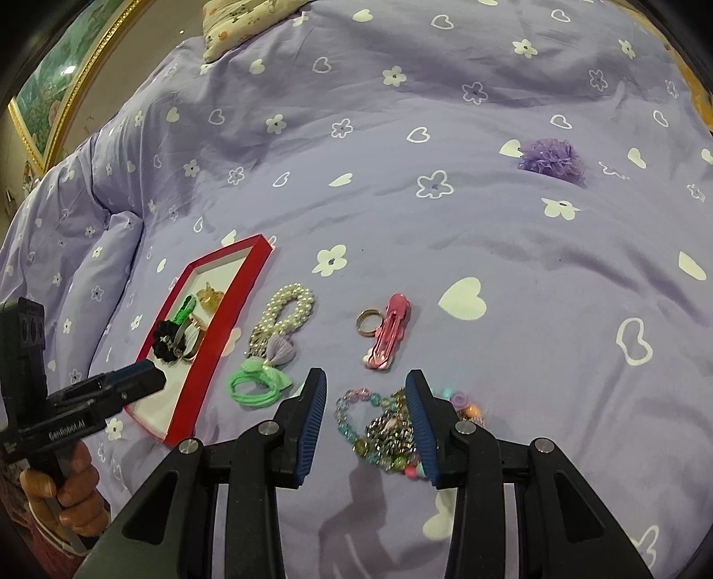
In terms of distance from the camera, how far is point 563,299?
160 mm

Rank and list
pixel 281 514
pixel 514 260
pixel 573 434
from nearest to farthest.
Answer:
pixel 573 434 < pixel 281 514 < pixel 514 260

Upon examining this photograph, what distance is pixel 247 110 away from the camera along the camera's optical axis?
42.0cm

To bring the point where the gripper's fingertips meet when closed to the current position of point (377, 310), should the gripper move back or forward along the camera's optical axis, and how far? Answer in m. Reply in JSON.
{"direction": "forward", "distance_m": 0.096}

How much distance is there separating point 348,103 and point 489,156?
28.3 cm

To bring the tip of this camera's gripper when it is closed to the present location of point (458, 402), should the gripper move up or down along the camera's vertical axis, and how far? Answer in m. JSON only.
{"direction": "down", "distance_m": 0.022}

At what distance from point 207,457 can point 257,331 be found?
210 millimetres

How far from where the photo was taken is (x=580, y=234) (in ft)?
0.56

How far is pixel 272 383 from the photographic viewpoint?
0.20 m

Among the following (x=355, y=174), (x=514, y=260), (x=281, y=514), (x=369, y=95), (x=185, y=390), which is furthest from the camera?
(x=369, y=95)

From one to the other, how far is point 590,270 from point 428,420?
0.18m

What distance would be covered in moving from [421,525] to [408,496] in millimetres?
20

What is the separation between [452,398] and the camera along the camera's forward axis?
0.15m

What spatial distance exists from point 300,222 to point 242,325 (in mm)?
161

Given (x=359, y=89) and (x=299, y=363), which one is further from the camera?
(x=359, y=89)

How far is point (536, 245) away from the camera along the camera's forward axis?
0.19 m

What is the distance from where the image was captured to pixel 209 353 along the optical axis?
258 mm

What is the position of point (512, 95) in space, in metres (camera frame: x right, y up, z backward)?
(0.243, 0.339, -0.294)

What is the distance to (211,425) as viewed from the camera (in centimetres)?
21.5

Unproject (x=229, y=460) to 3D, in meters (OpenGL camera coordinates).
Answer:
(-0.040, -0.046, -0.066)

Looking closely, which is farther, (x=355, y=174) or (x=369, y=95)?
(x=369, y=95)

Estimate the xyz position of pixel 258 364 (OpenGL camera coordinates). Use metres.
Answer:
(-0.085, -0.049, -0.211)

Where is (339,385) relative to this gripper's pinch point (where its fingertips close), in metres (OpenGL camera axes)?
(-0.018, -0.023, -0.067)

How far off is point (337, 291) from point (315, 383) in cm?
15.5

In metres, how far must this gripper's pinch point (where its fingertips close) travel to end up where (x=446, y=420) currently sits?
0.05

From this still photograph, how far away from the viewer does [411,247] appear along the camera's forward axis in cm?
24.9

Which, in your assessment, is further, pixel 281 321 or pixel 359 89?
pixel 359 89
